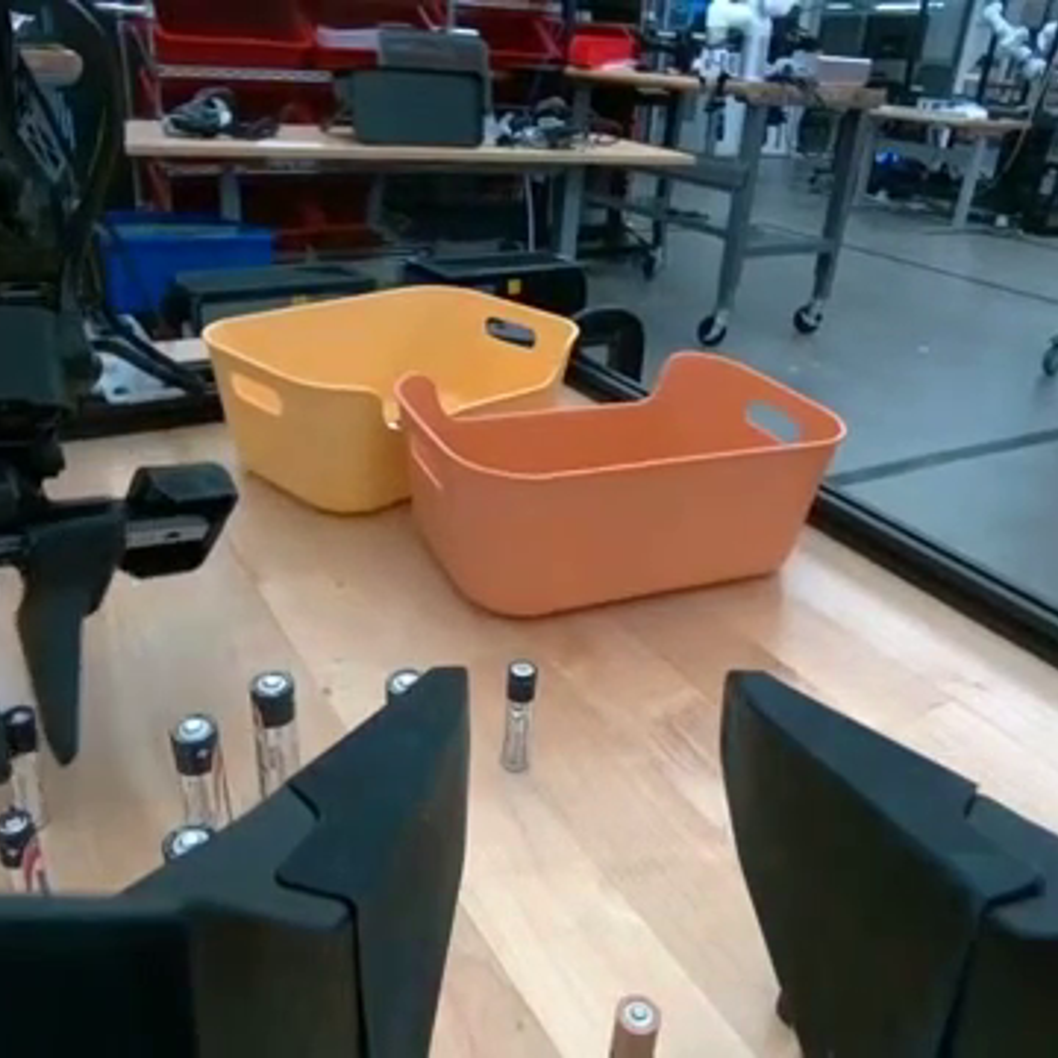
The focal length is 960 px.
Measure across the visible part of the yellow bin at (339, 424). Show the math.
Actual size ≈ 19.7 cm
Opposite edges: (231, 426), (564, 368)
Size in pixels = √((564 − 231)² + (426 − 368)²) = 338 px
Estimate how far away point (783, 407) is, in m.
0.504
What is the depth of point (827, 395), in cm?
341.1
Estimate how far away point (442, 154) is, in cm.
281.8
